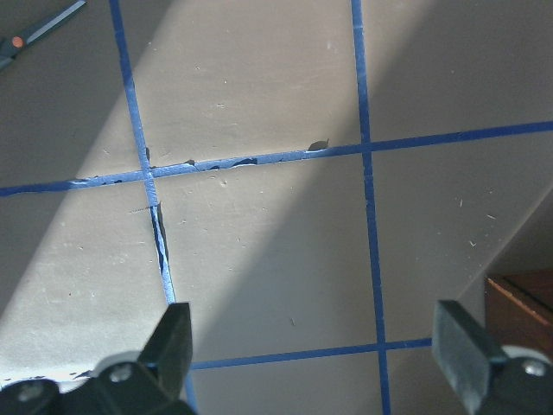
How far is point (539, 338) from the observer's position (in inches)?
14.67

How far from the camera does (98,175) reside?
1.431 feet

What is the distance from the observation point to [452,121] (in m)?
0.423

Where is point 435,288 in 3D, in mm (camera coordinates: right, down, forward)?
(176, 92, 451)

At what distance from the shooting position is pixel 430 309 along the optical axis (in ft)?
1.491

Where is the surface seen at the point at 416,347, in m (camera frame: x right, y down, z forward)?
(0.157, 0.164, 0.463)

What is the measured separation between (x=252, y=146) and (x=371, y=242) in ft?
0.553

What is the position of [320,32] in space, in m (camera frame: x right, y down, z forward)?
(0.041, -0.179, 0.411)

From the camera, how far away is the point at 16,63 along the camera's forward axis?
0.413 metres

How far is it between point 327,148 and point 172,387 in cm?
34.7

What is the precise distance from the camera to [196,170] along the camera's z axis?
0.437 meters

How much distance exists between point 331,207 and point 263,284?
0.384 ft

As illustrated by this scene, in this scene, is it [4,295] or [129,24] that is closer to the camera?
[129,24]

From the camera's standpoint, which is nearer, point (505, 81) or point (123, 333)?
point (505, 81)

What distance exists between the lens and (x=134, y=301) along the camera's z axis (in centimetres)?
45.9

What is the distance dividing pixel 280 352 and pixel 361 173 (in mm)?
226

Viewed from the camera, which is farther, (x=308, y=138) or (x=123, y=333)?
(x=123, y=333)

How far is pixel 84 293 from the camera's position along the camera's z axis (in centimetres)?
45.7

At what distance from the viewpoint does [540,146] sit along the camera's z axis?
42.6 cm

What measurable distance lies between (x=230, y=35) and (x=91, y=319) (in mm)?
353

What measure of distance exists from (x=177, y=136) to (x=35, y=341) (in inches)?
11.60
